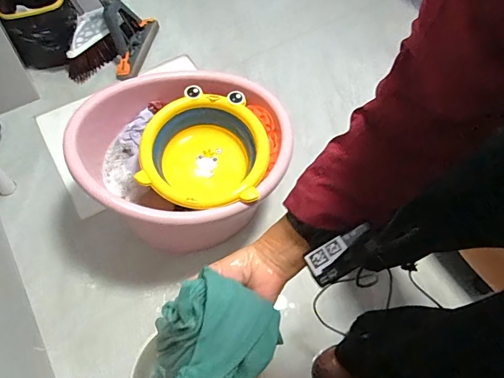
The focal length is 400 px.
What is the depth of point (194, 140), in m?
0.892
